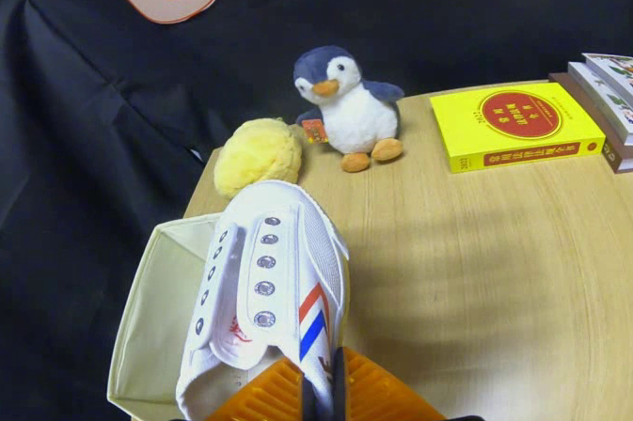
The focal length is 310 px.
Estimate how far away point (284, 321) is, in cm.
13.2
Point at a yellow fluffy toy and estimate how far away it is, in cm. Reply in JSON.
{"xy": [257, 155], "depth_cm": 45.9}
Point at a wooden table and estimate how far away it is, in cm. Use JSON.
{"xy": [539, 267], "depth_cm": 29.2}
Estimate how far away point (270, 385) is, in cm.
10.5
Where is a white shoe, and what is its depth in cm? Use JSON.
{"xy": [267, 288], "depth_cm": 14.4}
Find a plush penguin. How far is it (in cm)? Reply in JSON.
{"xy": [348, 107], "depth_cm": 42.3}
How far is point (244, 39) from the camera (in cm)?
58.1
